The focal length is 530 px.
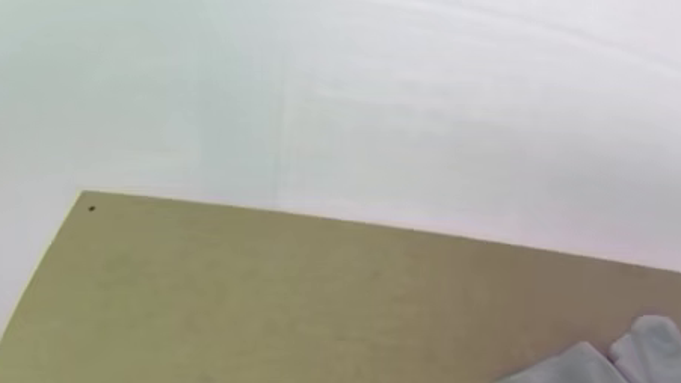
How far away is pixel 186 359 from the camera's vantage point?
14.49 inches

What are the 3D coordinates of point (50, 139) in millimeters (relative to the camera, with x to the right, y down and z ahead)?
(-303, -65, 487)

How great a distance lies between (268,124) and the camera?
1.558ft

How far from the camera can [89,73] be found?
442 mm

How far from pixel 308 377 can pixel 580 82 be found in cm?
34.3

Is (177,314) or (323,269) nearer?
(177,314)

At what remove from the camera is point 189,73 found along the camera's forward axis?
0.445 meters

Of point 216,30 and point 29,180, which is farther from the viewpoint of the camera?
point 29,180

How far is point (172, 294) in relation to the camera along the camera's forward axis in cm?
41.5

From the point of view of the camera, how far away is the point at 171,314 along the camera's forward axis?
39.9cm

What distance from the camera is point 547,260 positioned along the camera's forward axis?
0.499 m

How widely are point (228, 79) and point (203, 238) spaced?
0.146 meters

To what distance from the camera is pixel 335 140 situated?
48.3 centimetres

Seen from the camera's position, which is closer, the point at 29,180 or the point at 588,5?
the point at 588,5

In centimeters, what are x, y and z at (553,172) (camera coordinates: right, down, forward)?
(20.8, -2.3, 48.7)

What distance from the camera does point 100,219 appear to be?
0.475 m

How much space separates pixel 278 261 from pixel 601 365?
0.297 m

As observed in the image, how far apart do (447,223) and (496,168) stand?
0.081 m

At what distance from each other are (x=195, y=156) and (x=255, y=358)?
0.707 feet

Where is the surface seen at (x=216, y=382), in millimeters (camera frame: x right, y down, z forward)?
(-92, 136, 355)

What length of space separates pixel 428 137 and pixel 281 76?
0.144 m
